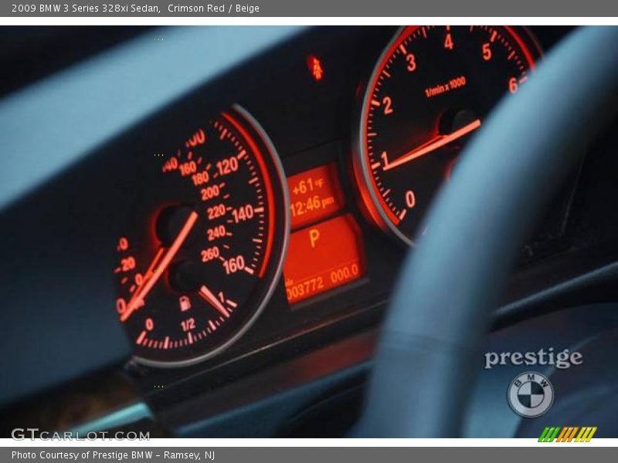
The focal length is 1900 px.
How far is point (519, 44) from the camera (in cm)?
78.6
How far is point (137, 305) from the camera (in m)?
0.68
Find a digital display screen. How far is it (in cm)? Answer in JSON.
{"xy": [323, 258], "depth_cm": 74.7}
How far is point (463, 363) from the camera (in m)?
0.48
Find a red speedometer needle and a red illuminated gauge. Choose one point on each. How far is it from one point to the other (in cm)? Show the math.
Red speedometer needle: pixel (158, 267), depth ~ 68.2 cm
Red illuminated gauge: pixel (204, 243), depth ~ 70.0 cm
Offset in the image plane ~ 1.8 cm
Depth offset = 70.0 - 68.2 = 1.8 cm
Total distance = sqrt(offset in the image plane**2 + depth offset**2) = sqrt(1.8**2 + 1.8**2) = 2.5 cm
